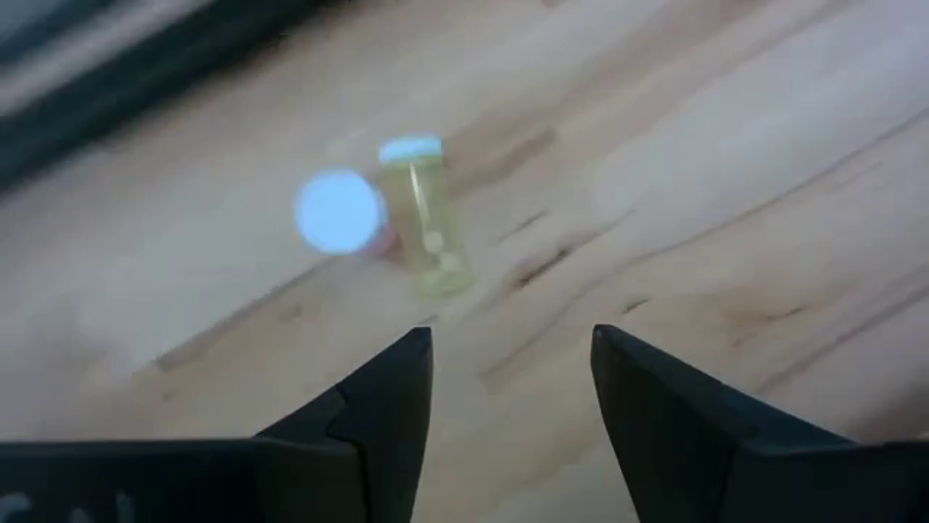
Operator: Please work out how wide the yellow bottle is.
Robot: 1.1 in or so.
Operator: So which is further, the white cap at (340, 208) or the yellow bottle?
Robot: The yellow bottle is deeper.
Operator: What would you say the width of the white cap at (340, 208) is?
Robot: My estimate is 1.1 in.
